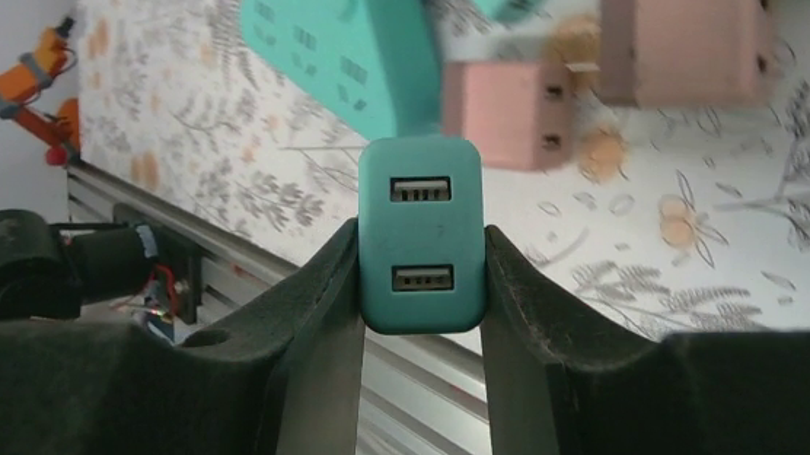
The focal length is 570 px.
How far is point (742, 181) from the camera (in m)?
0.18
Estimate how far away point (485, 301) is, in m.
0.12
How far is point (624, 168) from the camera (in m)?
0.21
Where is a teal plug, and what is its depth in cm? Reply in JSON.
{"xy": [420, 225], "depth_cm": 11.6}
